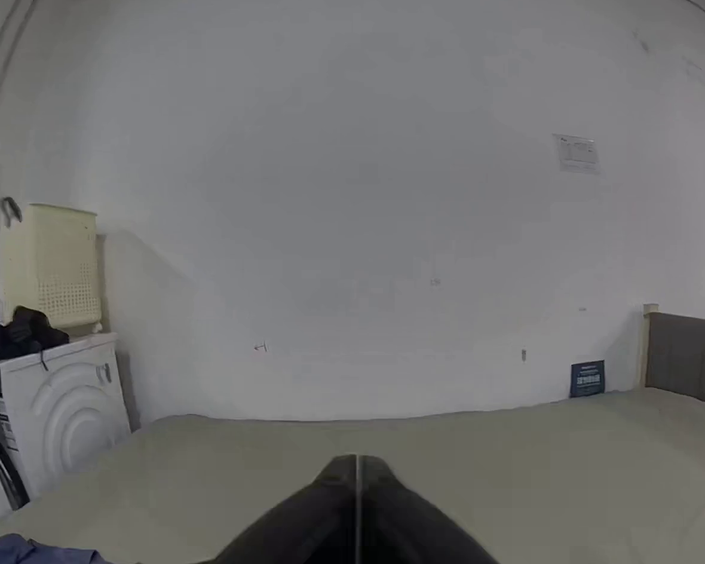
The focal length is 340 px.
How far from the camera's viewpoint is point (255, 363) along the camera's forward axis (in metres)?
1.203

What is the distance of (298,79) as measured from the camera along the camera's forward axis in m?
1.204

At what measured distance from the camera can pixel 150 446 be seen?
2.857 ft

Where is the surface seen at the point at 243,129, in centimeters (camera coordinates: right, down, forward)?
(-42.4, -60.2, 121.3)

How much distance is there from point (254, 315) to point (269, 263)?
200 millimetres

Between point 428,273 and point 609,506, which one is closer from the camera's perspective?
point 609,506

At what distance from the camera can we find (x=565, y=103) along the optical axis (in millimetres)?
1157

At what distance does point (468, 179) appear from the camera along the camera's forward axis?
46.29 inches

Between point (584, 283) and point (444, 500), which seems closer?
point (444, 500)

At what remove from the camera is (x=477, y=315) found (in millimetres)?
1167

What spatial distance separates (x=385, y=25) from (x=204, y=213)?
108.3cm

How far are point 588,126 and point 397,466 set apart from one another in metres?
1.523

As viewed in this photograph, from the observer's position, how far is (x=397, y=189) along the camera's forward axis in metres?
1.186

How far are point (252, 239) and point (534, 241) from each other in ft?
3.444

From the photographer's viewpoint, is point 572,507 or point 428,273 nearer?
point 572,507

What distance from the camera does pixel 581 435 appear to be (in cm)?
77.7

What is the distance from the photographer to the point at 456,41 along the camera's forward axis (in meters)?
1.178

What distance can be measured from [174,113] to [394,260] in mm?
1121

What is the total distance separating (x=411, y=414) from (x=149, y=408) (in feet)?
3.629

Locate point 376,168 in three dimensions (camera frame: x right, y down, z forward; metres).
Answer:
(0.085, -0.414, 1.190)

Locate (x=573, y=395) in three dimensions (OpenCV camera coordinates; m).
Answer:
(0.900, 0.442, 1.130)
